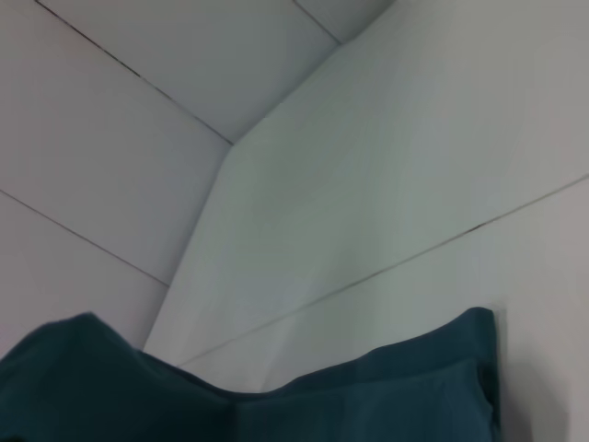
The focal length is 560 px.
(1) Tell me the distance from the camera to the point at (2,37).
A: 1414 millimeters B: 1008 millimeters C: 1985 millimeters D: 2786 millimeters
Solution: B
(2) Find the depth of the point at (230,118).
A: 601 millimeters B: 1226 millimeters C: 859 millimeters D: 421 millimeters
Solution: B
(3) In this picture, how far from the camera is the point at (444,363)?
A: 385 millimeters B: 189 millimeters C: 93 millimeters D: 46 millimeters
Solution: A
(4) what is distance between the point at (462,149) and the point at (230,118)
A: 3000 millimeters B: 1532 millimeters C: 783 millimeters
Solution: C
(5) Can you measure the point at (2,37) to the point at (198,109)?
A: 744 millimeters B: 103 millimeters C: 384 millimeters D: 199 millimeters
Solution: C
